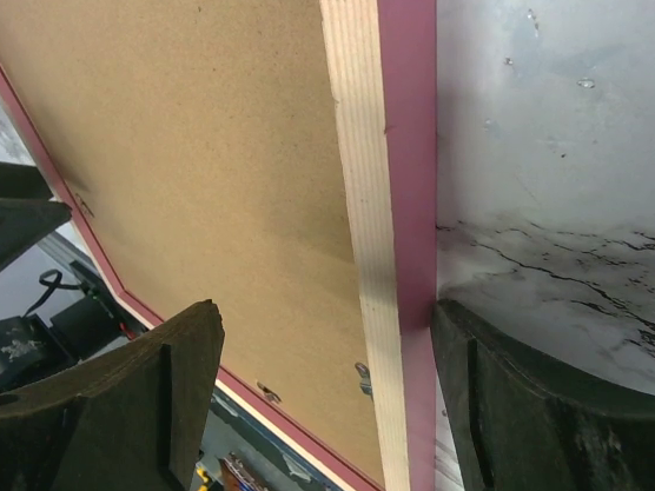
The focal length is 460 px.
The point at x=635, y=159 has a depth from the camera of 0.087 metres.
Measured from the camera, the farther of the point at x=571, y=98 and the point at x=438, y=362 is the point at x=438, y=362.
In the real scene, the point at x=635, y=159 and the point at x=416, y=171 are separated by 0.047 metres, point to point.
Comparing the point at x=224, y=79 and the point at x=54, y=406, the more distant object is the point at x=224, y=79.
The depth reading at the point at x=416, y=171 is 0.115 metres.
